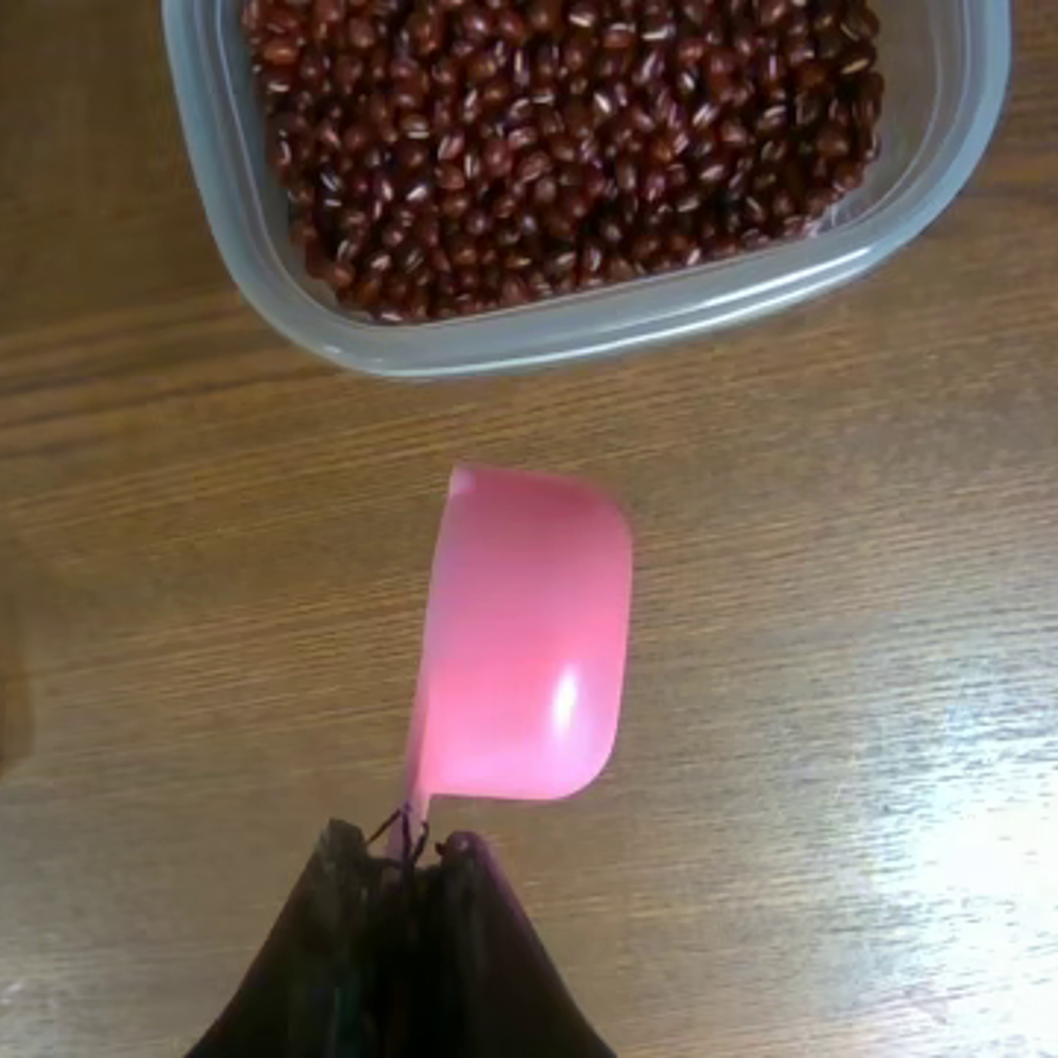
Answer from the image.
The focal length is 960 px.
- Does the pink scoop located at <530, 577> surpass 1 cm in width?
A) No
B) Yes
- B
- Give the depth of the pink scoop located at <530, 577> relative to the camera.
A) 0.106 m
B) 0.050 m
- A
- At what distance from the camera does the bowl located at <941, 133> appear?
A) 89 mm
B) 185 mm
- B
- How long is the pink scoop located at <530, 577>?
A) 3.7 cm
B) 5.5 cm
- A
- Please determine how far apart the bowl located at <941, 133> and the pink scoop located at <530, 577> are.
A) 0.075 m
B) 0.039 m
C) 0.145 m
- C
